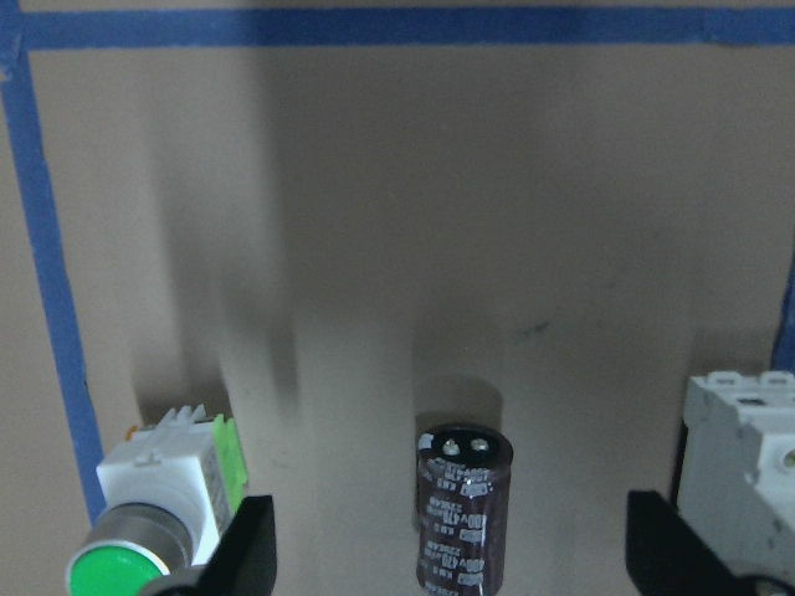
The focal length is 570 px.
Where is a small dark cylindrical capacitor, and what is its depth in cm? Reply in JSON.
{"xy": [465, 460], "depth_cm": 17.9}
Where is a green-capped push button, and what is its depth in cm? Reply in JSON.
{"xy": [108, 570], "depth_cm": 14.3}
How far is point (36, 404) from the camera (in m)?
0.197
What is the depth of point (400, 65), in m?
0.167
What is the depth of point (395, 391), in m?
0.198
